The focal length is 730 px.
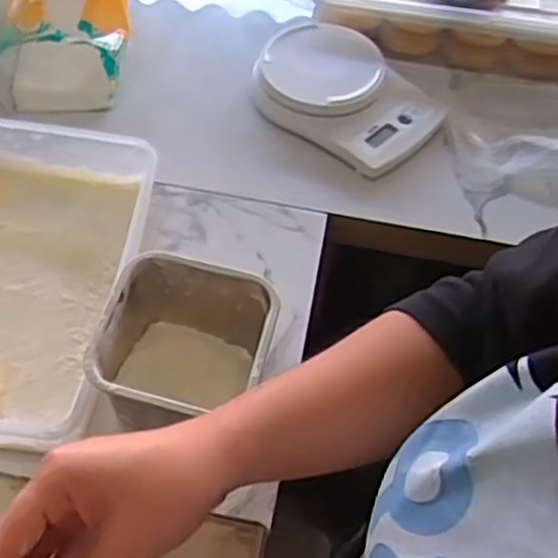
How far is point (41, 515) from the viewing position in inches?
12.42

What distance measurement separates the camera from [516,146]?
0.708 metres

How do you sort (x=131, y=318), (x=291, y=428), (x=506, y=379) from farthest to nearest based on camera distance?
1. (x=131, y=318)
2. (x=291, y=428)
3. (x=506, y=379)

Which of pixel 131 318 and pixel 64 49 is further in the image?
pixel 64 49

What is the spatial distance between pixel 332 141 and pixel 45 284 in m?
0.304

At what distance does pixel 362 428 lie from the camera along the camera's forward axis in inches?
14.69

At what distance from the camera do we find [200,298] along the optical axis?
560 millimetres

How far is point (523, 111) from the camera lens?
0.746 metres

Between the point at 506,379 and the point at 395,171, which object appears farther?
the point at 395,171

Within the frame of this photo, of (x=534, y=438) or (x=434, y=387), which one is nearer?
(x=534, y=438)

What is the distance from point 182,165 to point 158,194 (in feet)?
0.126

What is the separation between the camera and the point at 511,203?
68.9 cm

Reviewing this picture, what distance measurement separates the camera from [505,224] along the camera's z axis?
0.680 metres

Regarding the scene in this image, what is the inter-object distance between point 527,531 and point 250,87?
1.904 feet

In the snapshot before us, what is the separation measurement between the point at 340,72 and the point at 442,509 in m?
0.531

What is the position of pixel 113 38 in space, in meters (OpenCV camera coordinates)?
(-0.162, -0.235, 0.699)

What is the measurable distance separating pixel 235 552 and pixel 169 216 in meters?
0.309

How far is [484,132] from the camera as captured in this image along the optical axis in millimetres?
725

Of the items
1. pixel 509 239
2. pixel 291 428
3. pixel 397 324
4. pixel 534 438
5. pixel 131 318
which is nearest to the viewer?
pixel 534 438

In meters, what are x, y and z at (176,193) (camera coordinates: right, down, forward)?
(-0.098, -0.081, 0.686)

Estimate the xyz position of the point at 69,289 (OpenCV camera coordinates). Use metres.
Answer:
(-0.180, 0.009, 0.609)

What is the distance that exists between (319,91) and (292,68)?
0.039 meters

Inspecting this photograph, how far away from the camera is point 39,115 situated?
73.2cm
